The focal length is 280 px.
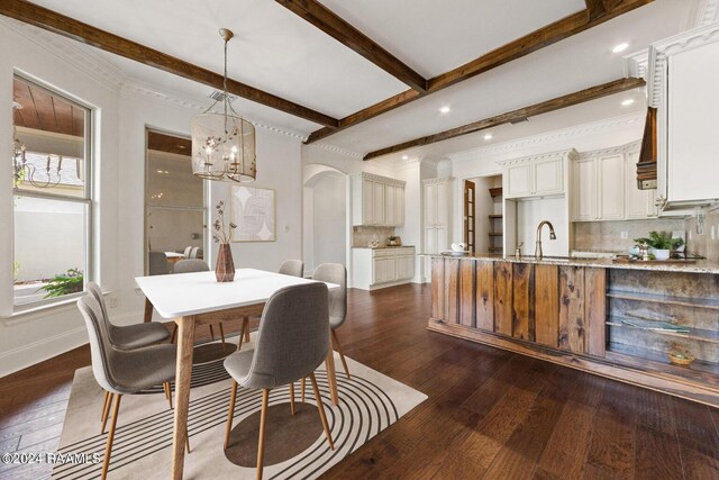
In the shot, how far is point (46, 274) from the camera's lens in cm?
283

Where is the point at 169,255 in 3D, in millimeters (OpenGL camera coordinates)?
(-2707, -224, -3949)

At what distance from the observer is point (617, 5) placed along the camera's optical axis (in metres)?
2.19

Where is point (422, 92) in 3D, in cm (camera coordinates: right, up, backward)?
(80, 186, -352)

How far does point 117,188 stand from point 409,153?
538 centimetres

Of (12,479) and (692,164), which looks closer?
(12,479)

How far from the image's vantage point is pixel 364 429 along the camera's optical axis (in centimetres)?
169

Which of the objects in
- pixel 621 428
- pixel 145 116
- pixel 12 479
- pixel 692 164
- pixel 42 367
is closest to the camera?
pixel 12 479

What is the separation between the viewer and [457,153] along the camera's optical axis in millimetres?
6523

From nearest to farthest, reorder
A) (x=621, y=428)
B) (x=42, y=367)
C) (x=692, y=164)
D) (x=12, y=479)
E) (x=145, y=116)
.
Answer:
1. (x=12, y=479)
2. (x=621, y=428)
3. (x=692, y=164)
4. (x=42, y=367)
5. (x=145, y=116)

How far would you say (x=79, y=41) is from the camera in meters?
2.66

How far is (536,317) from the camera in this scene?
8.87 ft

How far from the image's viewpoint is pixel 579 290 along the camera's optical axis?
247cm

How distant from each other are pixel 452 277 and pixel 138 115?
4479 millimetres

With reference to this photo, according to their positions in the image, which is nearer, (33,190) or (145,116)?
(33,190)

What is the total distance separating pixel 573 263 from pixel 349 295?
3941 millimetres

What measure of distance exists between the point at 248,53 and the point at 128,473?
351cm

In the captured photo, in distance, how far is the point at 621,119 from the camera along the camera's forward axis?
4.50m

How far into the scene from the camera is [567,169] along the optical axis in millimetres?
4598

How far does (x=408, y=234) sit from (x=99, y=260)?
19.2 ft

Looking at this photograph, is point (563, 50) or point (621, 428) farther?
point (563, 50)

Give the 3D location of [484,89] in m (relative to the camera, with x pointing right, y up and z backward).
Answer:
(1.64, 1.98, -3.65)

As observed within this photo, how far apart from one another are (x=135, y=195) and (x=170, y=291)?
2.51 metres
